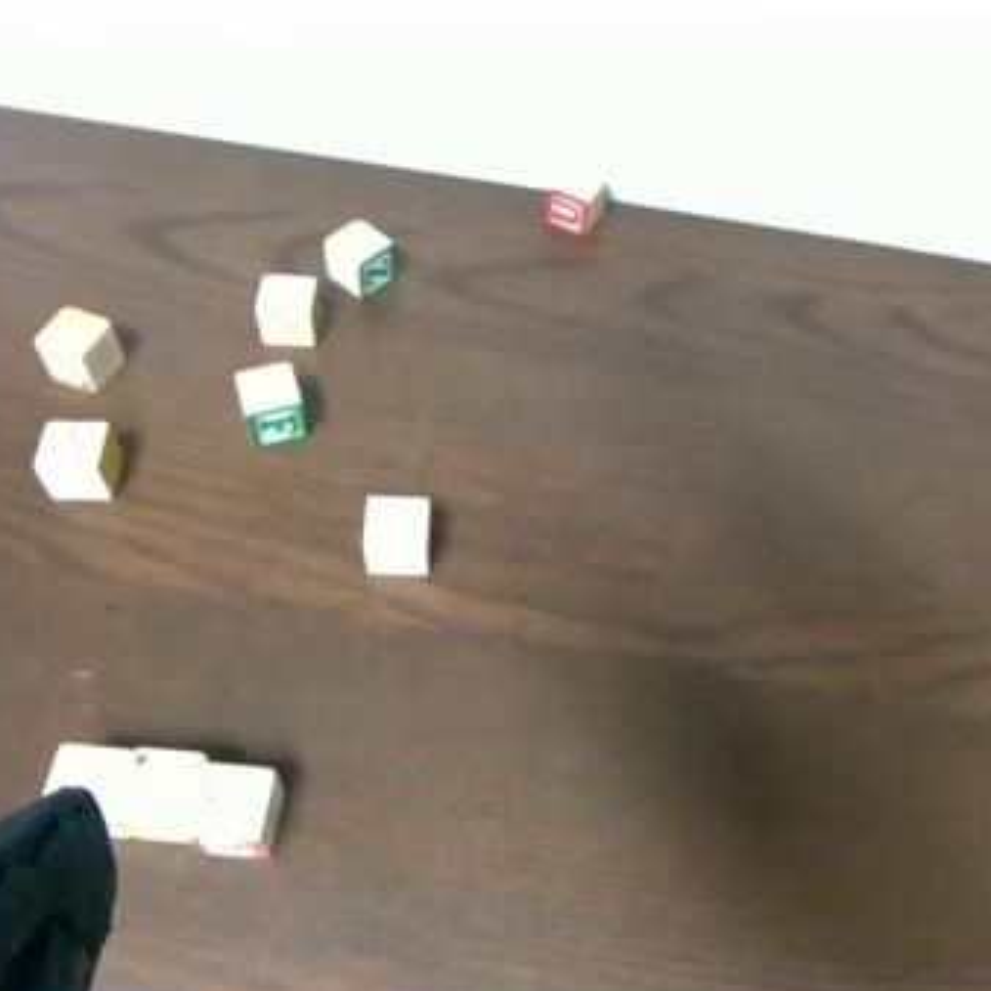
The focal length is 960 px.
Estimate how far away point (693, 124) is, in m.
0.607
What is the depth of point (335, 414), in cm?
53.8
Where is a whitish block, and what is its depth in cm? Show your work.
Location: (77, 341)
Endpoints: (52, 377), (108, 321)
Size in pixels = sqrt((108 - 52)^2 + (377 - 321)^2) = 79 px
Actual size: about 4.4 cm
Distance from the camera = focal length * actual size / size in pixels = 960 * 4.4 / 79 = 53.5 cm
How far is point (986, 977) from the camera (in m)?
0.405
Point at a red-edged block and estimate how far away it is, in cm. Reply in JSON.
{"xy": [579, 206], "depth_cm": 61.4}
